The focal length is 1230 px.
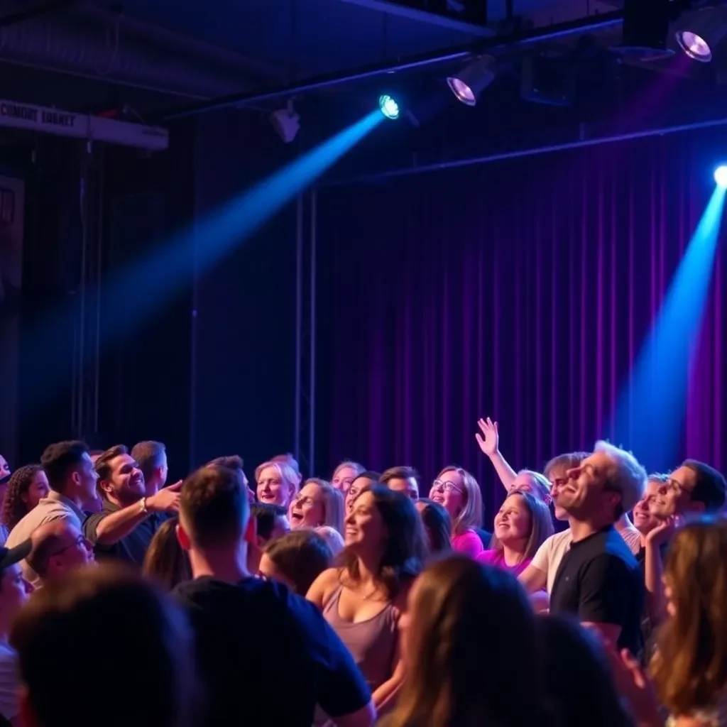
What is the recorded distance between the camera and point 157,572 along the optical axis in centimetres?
369

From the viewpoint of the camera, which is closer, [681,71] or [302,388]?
[681,71]

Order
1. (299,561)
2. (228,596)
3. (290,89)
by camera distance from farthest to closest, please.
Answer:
(290,89)
(299,561)
(228,596)

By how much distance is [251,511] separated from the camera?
4234mm

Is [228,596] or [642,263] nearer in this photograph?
[228,596]

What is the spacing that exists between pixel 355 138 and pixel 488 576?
29.4 feet

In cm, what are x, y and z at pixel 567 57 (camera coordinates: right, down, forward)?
(136, -203, 816)

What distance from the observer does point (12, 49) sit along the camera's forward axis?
28.0 feet

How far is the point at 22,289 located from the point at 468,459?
433 centimetres

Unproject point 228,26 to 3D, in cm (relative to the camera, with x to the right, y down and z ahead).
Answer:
(-102, -254, 927)

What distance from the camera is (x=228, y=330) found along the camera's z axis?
417 inches

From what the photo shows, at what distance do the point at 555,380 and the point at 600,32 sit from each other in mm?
2771

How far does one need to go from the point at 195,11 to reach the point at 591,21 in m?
3.35

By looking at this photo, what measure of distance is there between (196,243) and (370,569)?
7.00 m

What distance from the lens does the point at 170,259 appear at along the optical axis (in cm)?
1054

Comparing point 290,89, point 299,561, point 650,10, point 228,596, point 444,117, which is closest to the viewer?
point 228,596

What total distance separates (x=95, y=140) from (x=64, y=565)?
6733 mm

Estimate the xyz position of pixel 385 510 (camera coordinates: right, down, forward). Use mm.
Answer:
(67, 451, 3783)

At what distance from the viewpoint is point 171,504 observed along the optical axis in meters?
3.99

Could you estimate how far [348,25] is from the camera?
30.2ft

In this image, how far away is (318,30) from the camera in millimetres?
9312

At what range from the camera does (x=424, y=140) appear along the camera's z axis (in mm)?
10258

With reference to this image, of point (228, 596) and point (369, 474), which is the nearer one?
point (228, 596)
